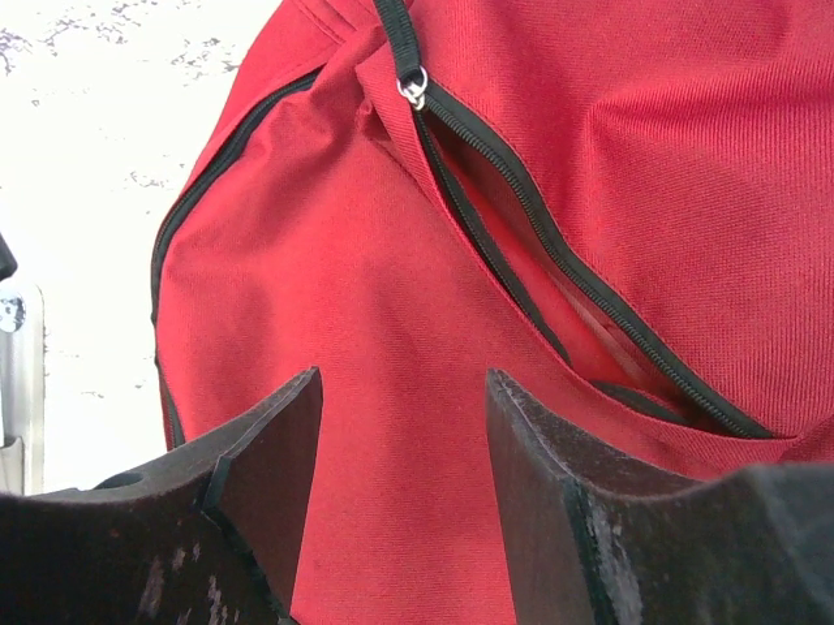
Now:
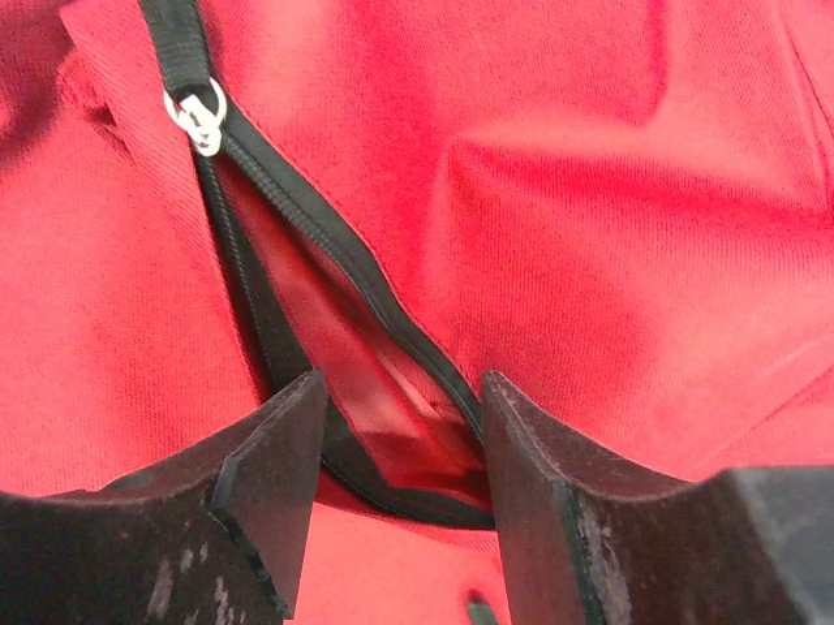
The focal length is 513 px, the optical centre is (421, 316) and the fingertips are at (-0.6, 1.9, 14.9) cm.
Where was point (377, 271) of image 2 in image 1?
[526, 181]
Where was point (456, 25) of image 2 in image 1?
[575, 18]
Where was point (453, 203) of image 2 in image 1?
[593, 146]
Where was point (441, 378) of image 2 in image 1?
[595, 296]
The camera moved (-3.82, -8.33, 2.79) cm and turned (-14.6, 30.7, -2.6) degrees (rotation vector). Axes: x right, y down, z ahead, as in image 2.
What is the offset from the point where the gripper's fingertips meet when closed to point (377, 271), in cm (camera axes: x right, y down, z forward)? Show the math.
Match in image 1: (526, 181)
Lens distortion: small
Corrected for the turn = (526, 181) rotated by (14.6, -30.7, 2.6) degrees = (248, 16)
Disparity in y = 16 - 271 = -255 px
Pixels from centre = 16 - 316 = -300 px
Depth = (focal length * move down - pixels from centre * move ahead) / disparity = (513 * (-8.33) - (-300) * 2.79) / (-255) = (-4273.29 - (-837)) / (-255) = -3436.29 / (-255) = 13.5 cm
Right of the camera = (x - centre x) * depth / focal length = (377 - 421) * 13.5 / 513 = -1.2 cm
Down from the camera = (y - centre y) * depth / focal length = (271 - 316) * 13.5 / 513 = -1.2 cm
Offset = (right, down, depth) - fingertips = (-1.2, -1.2, 13.5) - (-0.6, 1.9, 14.9) = (-0.6, -3.1, -1.4) cm
Would the fingertips close on that exact spot? no
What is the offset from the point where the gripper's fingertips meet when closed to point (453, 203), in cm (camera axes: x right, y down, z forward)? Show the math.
Match in image 1: (593, 146)
Lens distortion: small
Corrected for the turn = (593, 146) rotated by (14.6, -30.7, 2.6) degrees = (324, -6)
Disparity in y = -6 - 203 = -209 px
Pixels from centre = -6 - 316 = -322 px
Depth = (focal length * move down - pixels from centre * move ahead) / disparity = (513 * (-8.33) - (-322) * 2.79) / (-209) = (-4273.29 - (-898.38)) / (-209) = -3374.91 / (-209) = 16.1 cm
Right of the camera = (x - centre x) * depth / focal length = (453 - 421) * 16.1 / 513 = 1.0 cm
Down from the camera = (y - centre y) * depth / focal length = (203 - 316) * 16.1 / 513 = -3.5 cm
Offset = (right, down, depth) - fingertips = (1.0, -3.5, 16.1) - (-0.6, 1.9, 14.9) = (1.6, -5.4, 1.2) cm
Would the fingertips close on that exact spot? no
